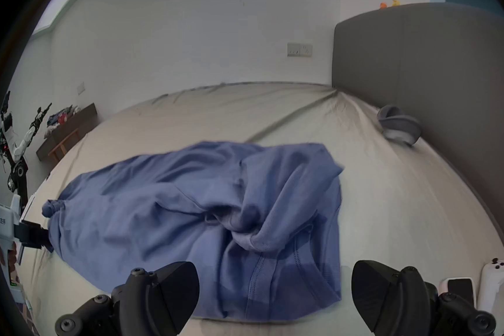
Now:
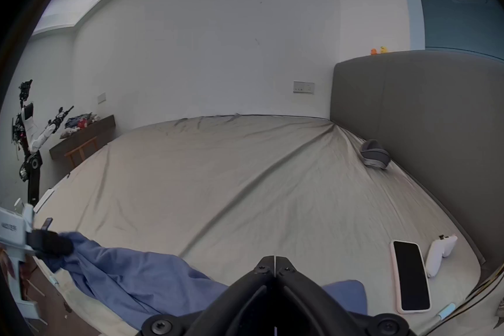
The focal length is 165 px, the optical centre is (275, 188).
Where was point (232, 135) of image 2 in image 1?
[208, 105]
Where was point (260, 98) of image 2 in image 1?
[249, 63]
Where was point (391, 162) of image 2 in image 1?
[419, 136]
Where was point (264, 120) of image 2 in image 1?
[253, 87]
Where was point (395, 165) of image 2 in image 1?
[423, 141]
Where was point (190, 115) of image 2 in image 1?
[170, 91]
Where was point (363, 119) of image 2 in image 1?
[375, 82]
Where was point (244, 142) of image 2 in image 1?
[220, 111]
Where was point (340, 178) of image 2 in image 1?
[356, 157]
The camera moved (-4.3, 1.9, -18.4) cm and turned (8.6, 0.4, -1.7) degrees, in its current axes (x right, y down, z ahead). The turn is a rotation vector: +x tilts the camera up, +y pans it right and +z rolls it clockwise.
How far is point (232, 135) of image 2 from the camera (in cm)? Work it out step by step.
Same point in image 1: (208, 105)
Lens distortion: too large to triangulate
Estimated depth ≈ 81.2 cm
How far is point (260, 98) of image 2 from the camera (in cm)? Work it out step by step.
Same point in image 1: (249, 63)
Lens distortion: too large to triangulate
Estimated depth ≈ 125.7 cm
